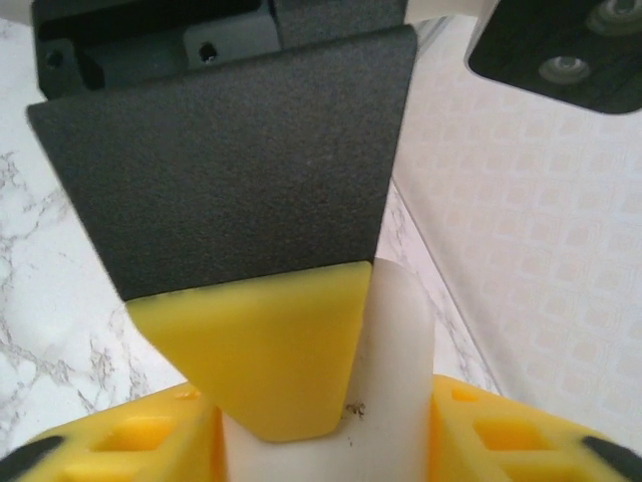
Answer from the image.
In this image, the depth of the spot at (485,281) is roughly 61.2 cm.
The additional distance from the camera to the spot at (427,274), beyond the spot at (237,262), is 57.5 cm.
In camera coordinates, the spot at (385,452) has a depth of 7.4 cm.
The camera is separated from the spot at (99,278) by 34.1 cm.
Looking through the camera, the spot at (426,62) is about 71.5 cm away.
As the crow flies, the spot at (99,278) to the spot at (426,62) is 64.7 cm.
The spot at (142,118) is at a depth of 4.1 cm.
